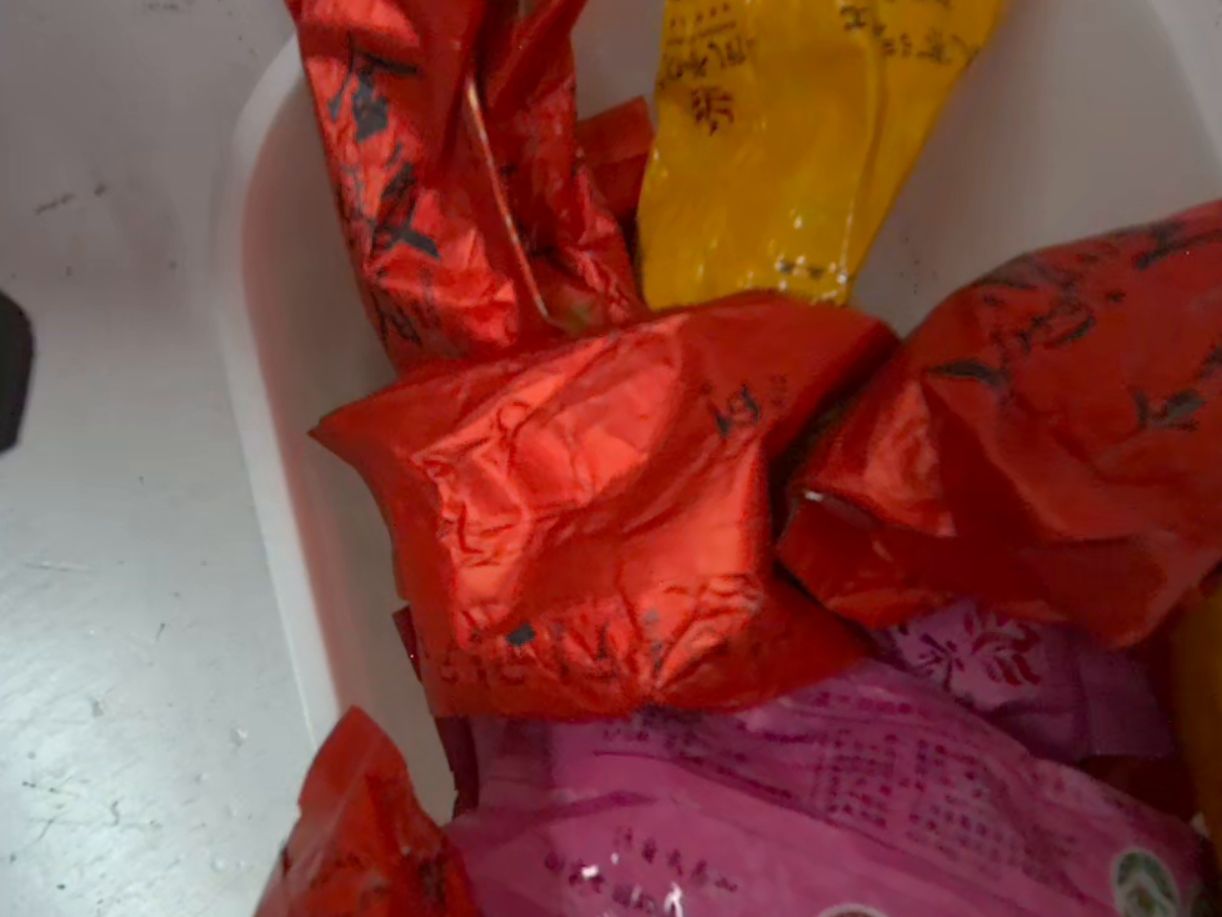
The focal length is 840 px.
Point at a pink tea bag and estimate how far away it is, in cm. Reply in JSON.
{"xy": [832, 848], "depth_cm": 11.5}
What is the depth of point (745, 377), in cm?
11.8
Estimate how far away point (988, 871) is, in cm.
11.2
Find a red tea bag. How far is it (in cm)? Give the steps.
Location: (566, 474)
Edge pixels: (592, 340), (680, 708)
Size in pixels = sqrt((680 - 592)^2 + (708 - 340)^2) = 378 px
Real size: about 5.1 cm
Depth = focal length * real size / size in pixels = 840 * 5.1 / 378 = 11.3 cm
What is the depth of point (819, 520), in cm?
11.8
